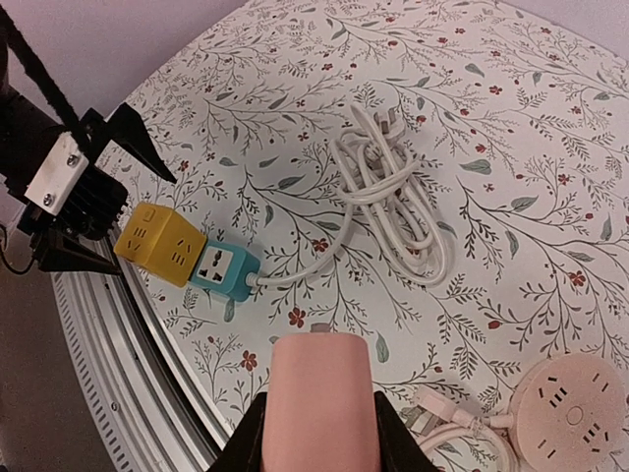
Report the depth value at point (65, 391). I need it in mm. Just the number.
343
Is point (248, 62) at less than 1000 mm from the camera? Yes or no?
yes
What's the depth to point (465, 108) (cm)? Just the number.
34.8
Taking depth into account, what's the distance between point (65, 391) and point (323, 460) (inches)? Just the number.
19.0
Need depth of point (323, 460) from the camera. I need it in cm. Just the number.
6.1
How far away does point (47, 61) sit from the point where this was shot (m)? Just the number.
0.472
